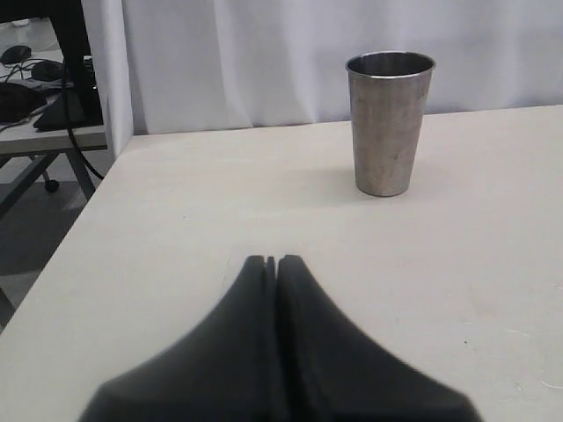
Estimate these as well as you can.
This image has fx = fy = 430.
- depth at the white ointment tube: white ointment tube not visible
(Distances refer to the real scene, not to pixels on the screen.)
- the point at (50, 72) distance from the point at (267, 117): 64.5 centimetres
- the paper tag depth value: no paper tag in view
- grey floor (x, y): (35, 229)
